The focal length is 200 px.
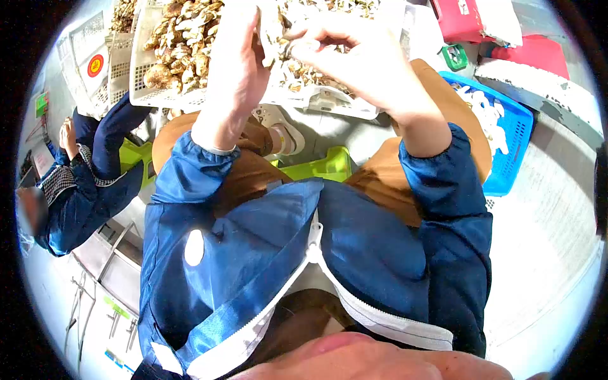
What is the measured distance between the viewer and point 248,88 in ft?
0.594

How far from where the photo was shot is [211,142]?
208mm

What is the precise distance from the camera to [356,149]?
0.800m

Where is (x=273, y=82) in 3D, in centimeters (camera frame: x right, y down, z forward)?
(-9.9, -26.1, 40.7)

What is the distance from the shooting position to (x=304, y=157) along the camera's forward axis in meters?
0.840

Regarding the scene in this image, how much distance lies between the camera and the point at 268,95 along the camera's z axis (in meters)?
0.410

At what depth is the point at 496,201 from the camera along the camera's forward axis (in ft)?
2.096

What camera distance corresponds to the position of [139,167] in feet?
2.350

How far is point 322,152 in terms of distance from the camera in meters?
0.804

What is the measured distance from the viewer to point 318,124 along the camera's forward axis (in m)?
0.737
